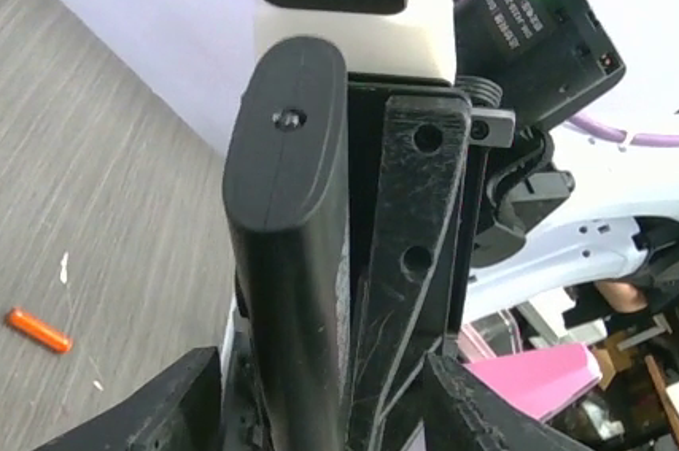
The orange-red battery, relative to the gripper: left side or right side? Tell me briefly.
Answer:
To bring the tool in line with the orange-red battery, nudge it left.
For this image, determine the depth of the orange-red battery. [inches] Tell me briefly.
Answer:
The orange-red battery has a depth from the camera of 17.0 inches.
